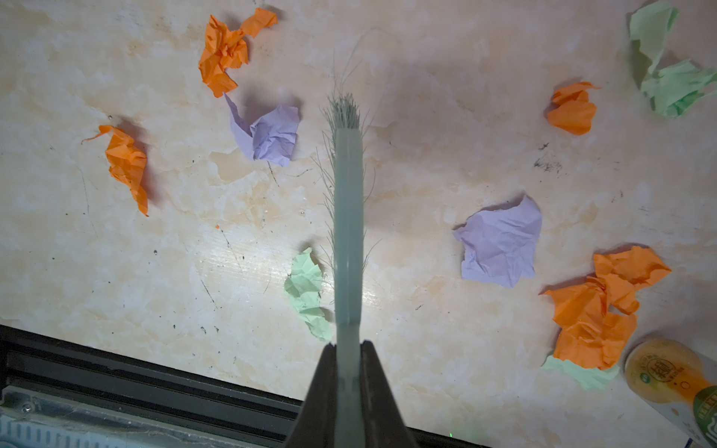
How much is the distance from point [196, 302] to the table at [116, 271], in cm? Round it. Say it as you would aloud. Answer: Nine centimetres
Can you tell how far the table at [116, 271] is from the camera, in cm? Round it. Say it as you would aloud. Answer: Twenty-six centimetres
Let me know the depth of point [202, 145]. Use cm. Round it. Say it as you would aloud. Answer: Twenty-four centimetres
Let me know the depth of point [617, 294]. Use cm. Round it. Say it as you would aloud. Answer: Twenty-four centimetres
